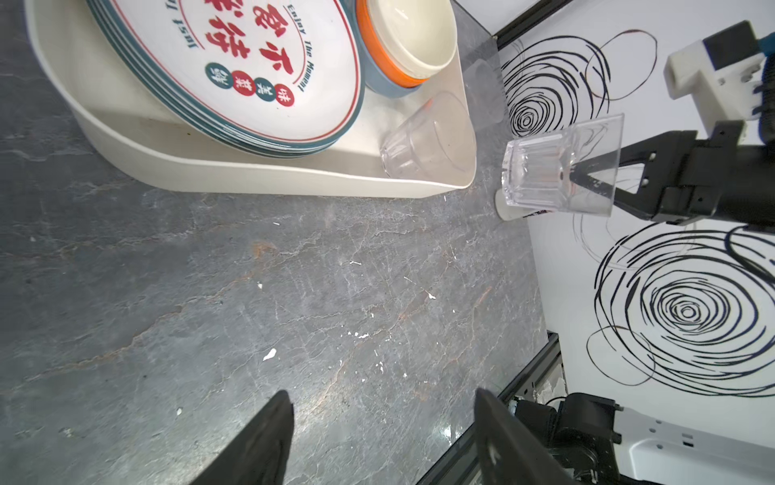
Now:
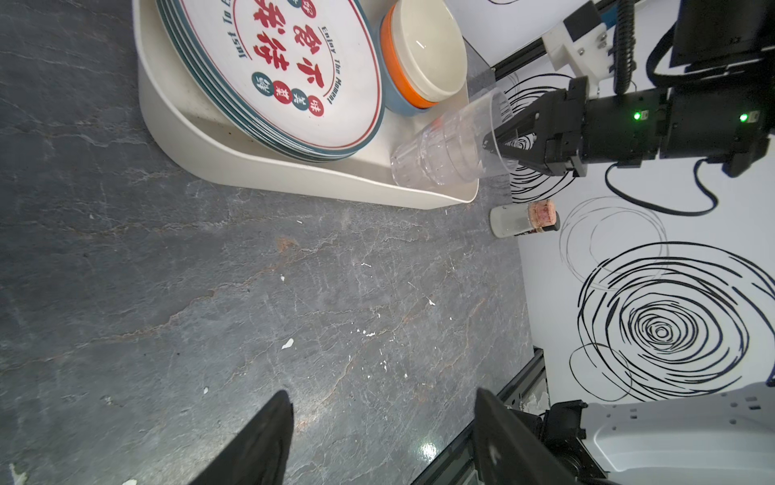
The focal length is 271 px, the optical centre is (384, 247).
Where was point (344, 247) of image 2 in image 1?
[330, 246]
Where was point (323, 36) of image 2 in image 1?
[290, 16]
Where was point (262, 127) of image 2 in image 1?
[221, 126]
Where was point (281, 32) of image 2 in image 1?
[238, 14]
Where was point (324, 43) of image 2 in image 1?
[291, 23]
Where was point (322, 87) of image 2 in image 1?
[291, 74]
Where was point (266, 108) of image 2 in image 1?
[224, 103]
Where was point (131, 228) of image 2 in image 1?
[80, 247]
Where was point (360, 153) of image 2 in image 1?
[340, 143]
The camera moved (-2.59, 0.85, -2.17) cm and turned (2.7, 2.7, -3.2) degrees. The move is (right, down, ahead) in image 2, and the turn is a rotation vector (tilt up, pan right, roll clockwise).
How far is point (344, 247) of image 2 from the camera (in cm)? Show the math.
Match in image 1: (330, 246)
Lens distortion: small
Corrected for the turn = (330, 246) rotated by (-2.7, -2.7, 3.2) degrees = (316, 255)
Shift in x = 316 - 344 = -28 px
Pixels from centre = 316 - 384 = -68 px
Depth = (focal length · move right - pixels from centre · move ahead) / shift = (271 · (-2.59) - (-68) · (-2.17)) / (-28) = (-701.89 - 147.56) / (-28) = -849.45 / (-28) = 30.3 cm
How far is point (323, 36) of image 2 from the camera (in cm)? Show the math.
Match in image 1: (290, 16)
Lens distortion: small, but non-square pixels can throw off triangulation
Estimated depth ≈ 27.7 cm
